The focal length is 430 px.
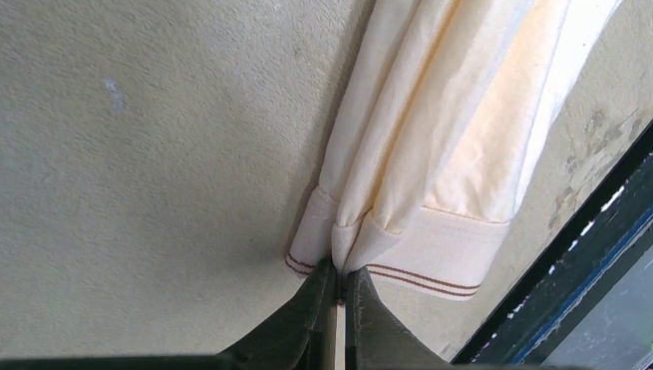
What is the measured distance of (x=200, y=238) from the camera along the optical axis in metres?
0.133

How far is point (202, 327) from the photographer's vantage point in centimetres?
15.4

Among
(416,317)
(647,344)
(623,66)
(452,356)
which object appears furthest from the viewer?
(647,344)

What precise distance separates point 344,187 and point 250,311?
6.5cm

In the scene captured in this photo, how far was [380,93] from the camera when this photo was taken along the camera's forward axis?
0.117 m

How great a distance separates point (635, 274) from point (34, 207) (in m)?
0.401

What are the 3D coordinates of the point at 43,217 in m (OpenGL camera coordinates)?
(-0.068, -0.008, -0.109)

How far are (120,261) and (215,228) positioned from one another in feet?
0.089

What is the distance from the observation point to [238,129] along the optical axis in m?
0.118

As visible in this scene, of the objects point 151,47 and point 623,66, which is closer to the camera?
point 151,47

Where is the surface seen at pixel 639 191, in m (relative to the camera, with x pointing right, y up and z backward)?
(0.200, -0.004, -0.256)

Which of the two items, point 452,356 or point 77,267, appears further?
point 452,356

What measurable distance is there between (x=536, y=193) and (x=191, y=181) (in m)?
0.167

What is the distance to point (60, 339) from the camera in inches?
5.13

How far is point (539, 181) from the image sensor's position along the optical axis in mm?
202

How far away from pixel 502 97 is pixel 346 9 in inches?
2.06

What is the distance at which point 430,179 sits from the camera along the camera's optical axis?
0.395ft

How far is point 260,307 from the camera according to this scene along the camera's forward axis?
6.35 inches

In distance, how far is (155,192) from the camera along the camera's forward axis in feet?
0.387

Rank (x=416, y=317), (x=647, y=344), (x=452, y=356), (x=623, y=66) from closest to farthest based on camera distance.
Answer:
(x=623, y=66) < (x=416, y=317) < (x=452, y=356) < (x=647, y=344)

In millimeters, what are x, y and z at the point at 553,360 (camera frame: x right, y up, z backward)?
(201, -155, -357)

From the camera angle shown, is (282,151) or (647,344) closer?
(282,151)

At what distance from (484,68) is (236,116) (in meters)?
0.065
